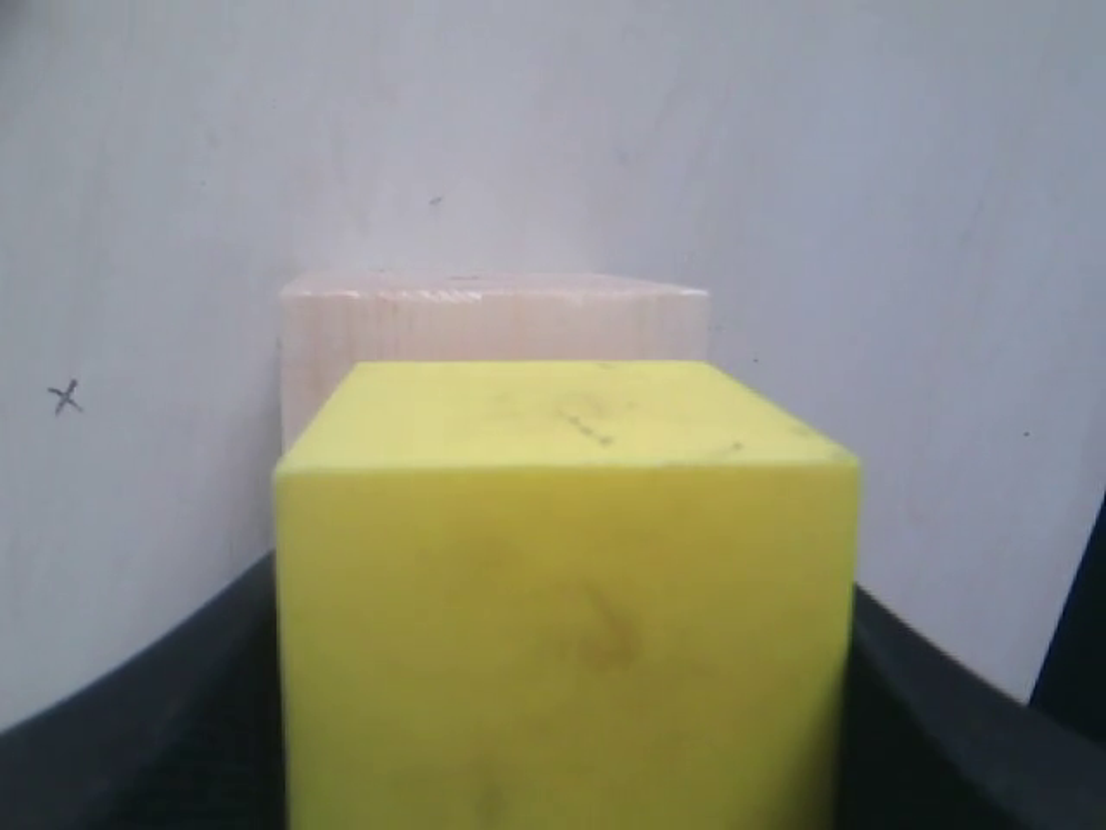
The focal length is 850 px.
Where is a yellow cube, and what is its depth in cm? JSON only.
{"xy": [565, 578], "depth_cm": 8.7}
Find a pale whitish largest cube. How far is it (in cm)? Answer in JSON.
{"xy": [382, 315], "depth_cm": 14.9}
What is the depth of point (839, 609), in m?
0.091
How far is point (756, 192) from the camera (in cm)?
24.6
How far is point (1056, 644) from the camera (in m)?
0.294
